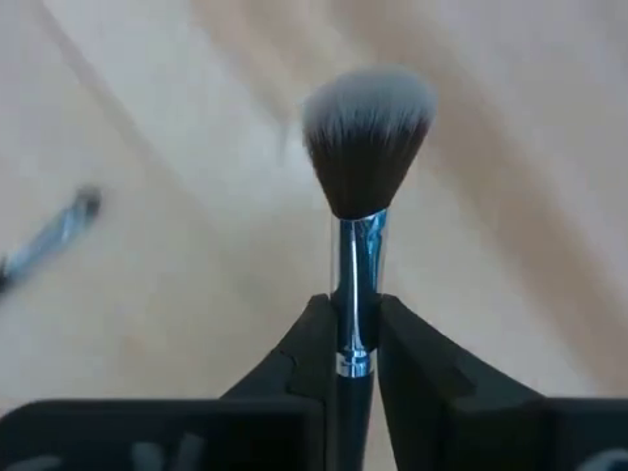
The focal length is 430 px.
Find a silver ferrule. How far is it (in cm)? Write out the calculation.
Pixel: (357, 233)
Endpoints: (354, 376), (360, 219)
Size in the image = √((360 − 354)² + (376 − 219)²) = 157 px
Physical size ≈ 3.6 cm
Distance from the camera = focal length × physical size / size in the image = 430 × 3.6 / 157 = 9.9 cm
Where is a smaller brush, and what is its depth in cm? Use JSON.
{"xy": [75, 216], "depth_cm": 15.5}
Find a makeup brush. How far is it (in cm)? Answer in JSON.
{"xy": [374, 122], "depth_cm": 9.2}
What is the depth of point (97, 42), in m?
0.161
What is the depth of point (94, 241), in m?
0.156
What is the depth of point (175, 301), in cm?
15.9
